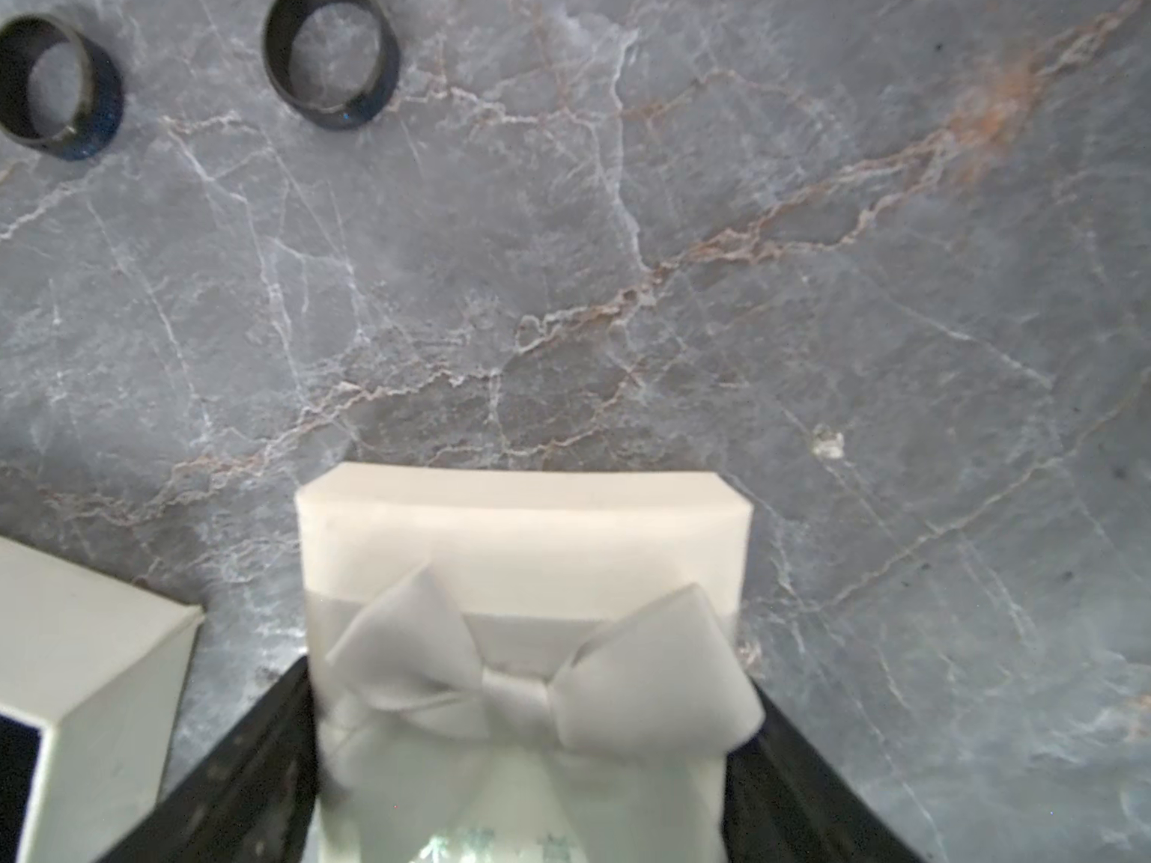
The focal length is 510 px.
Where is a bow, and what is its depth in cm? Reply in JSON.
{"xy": [646, 702], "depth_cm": 7.6}
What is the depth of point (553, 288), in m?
0.097
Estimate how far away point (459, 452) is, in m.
0.101
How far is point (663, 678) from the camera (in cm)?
7.6
